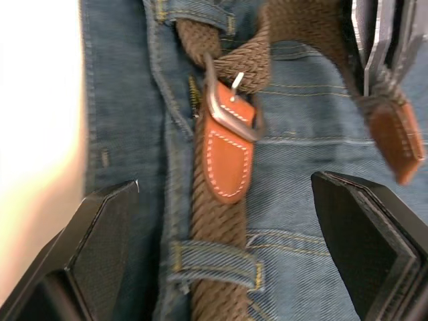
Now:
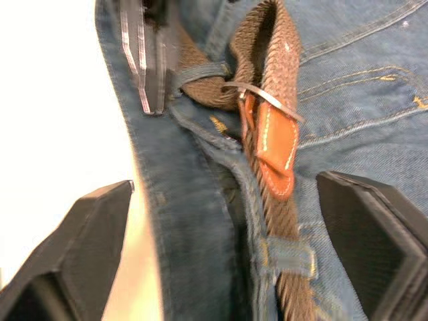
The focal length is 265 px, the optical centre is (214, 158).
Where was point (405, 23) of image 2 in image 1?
hidden
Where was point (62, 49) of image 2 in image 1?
out of view
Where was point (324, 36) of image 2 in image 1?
hidden
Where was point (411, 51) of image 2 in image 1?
hidden
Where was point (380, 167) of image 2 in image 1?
hidden
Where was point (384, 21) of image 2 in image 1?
hidden
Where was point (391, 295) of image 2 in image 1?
on the gripper
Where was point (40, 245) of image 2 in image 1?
on the gripper
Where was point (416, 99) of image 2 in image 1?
hidden
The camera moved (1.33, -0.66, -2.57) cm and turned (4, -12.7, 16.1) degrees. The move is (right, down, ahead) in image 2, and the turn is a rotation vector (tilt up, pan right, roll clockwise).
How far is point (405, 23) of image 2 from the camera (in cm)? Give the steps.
Same point in image 1: hidden, so can't triangulate
Estimated depth: about 22.6 cm
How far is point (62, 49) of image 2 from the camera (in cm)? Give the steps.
Same point in image 1: out of view, so can't triangulate
Estimated depth: about 22.7 cm
